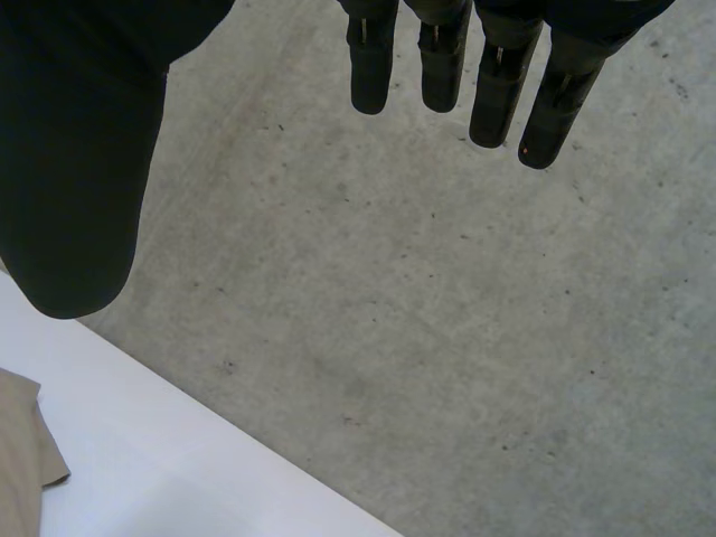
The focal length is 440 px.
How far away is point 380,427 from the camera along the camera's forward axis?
69.2cm

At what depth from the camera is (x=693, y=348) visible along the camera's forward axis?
2.200 ft

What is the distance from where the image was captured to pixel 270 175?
0.668m

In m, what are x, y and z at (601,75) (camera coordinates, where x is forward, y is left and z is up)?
(0.641, -0.363, 0.278)

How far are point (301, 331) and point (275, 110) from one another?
1.111ft

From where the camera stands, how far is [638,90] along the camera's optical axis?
0.641 metres

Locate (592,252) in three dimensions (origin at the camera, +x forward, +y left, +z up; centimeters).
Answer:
(66.6, -36.2, 1.9)

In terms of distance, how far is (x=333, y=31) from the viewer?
65.2 centimetres

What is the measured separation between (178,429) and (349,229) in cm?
36.8

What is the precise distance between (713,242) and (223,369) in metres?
0.772

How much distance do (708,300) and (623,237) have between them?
0.533ft

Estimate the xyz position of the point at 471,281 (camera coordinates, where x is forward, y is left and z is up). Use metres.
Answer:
(0.674, -0.180, -0.025)

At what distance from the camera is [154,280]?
2.232ft

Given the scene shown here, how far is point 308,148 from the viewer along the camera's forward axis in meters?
0.665

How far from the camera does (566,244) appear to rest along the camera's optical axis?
666 millimetres

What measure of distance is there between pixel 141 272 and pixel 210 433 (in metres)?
0.266

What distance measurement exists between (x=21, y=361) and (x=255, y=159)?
0.402m

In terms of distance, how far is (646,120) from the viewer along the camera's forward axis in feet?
2.116
